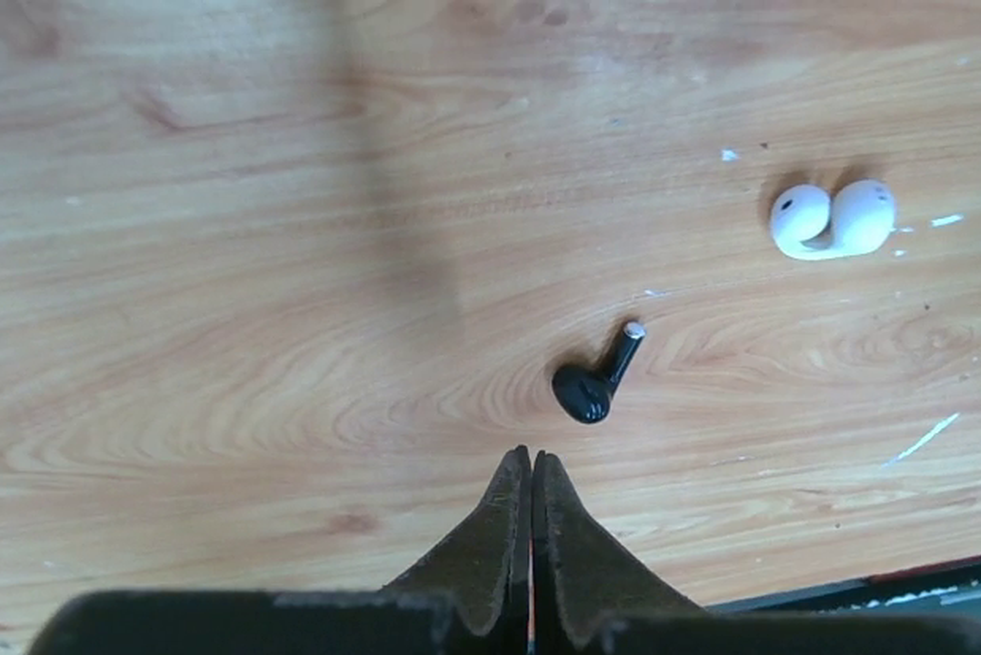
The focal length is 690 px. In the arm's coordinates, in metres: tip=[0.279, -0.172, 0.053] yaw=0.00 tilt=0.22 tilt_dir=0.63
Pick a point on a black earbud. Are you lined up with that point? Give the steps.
Black earbud: at (584, 387)
Going straight down, the gripper lands at: (502, 336)
Error right in the image ≈ 0.022 m
Error up in the image ≈ -0.017 m
Image right, in the arm's axes = (cos(yaw), sin(yaw)) = (cos(0.00), sin(0.00)) = (1.000, 0.000)
Image up, in the arm's axes = (-sin(yaw), cos(yaw)) = (0.000, 1.000)
Move = error right · image right + error up · image up = 0.022 · (1.000, 0.000) + (-0.017) · (0.000, 1.000) = (0.022, -0.017) m
Goal = tip + move = (0.279, -0.172) + (0.022, -0.017) = (0.301, -0.189) m
Distance to move = √(0.022² + (-0.017)²) = 0.028 m
Lined up (within 0.02 m)? 0.028 ≥ 0.02, so no
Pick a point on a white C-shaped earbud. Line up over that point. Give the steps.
White C-shaped earbud: at (859, 221)
Going straight down, the gripper lands at: (502, 336)
Error right in the image ≈ 0.082 m
Error up in the image ≈ 0.035 m
Image right, in the arm's axes = (cos(yaw), sin(yaw)) = (cos(0.00), sin(0.00)) = (1.000, 0.000)
Image up, in the arm's axes = (-sin(yaw), cos(yaw)) = (0.000, 1.000)
Move = error right · image right + error up · image up = 0.082 · (1.000, 0.000) + 0.035 · (0.000, 1.000) = (0.082, 0.035) m
Goal = tip + move = (0.279, -0.172) + (0.082, 0.035) = (0.361, -0.137) m
Distance to move = √(0.082² + 0.035²) = 0.089 m
Already lined up (within 0.02 m)? 0.089 ≥ 0.02, so no
